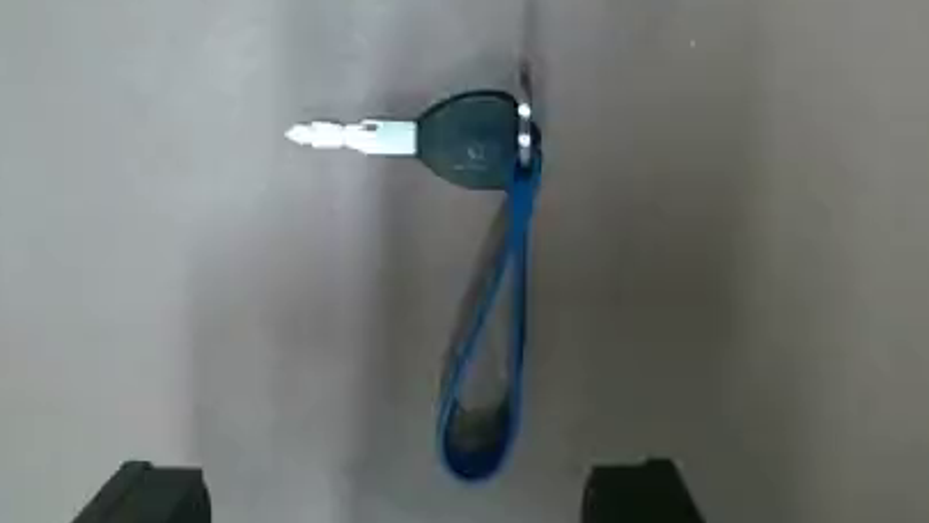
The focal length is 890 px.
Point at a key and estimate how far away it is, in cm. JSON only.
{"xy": [473, 138], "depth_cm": 24.5}
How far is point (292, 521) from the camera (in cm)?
26.3
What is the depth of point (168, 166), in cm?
24.6
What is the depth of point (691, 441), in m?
0.263
